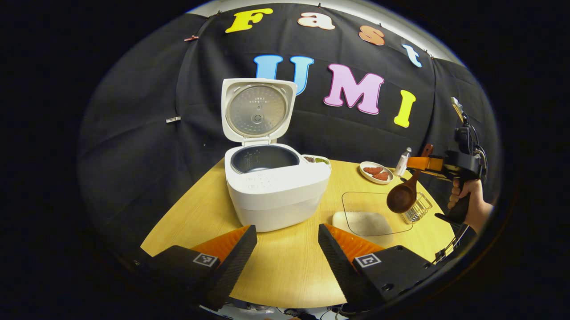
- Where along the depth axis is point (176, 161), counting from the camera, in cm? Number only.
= 71.4
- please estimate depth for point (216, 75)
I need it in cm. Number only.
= 60.6
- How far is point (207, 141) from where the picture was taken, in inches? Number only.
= 31.8
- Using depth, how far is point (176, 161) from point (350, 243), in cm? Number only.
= 99.0
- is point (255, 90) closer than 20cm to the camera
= No.
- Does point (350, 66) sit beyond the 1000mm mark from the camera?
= No.
